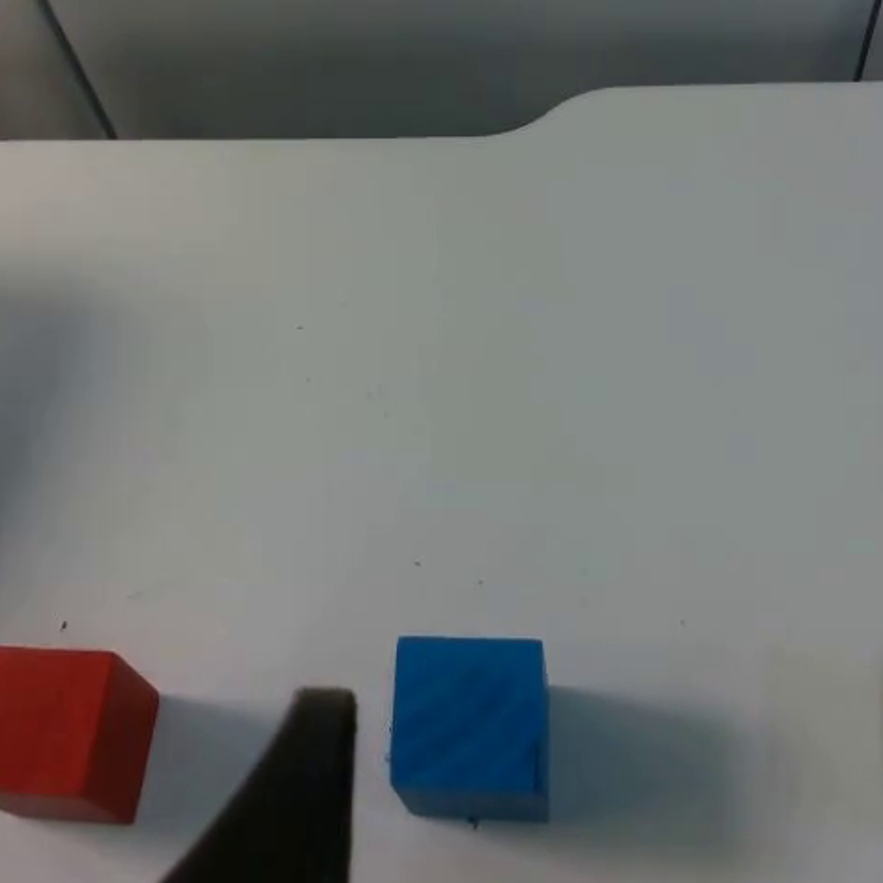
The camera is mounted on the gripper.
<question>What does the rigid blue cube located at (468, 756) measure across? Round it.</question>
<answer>About 2 inches.</answer>
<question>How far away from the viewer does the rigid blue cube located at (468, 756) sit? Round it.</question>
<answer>14 inches, roughly.</answer>
